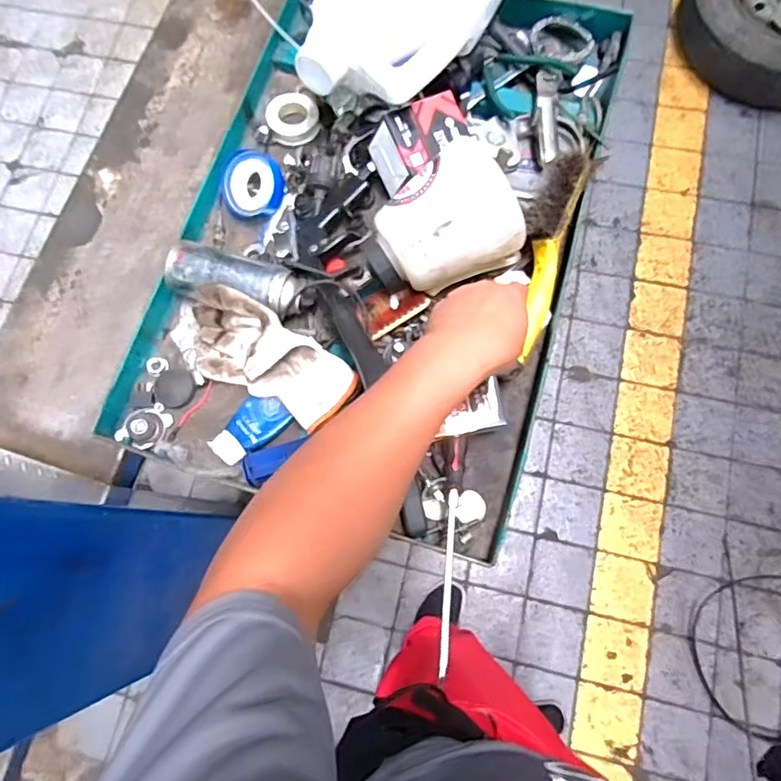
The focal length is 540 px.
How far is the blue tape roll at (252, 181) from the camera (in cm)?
65.4
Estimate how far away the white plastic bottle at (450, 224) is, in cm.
54.4
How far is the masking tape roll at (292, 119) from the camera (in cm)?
68.8
